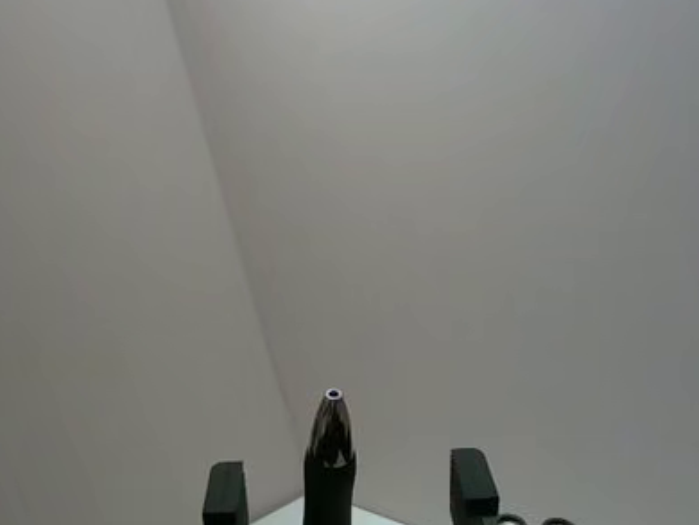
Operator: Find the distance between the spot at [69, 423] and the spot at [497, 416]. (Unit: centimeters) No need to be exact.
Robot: It's about 50 centimeters.
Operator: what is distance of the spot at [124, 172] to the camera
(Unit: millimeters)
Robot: It's 871 millimeters away.
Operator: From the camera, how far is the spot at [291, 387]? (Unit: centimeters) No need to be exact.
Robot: It's about 101 centimeters away.
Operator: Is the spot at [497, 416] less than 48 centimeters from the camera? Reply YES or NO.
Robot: NO.
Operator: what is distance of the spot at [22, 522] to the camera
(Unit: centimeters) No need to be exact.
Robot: 80 centimeters.
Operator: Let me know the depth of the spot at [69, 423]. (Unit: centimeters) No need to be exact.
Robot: Somewhere near 83 centimeters.
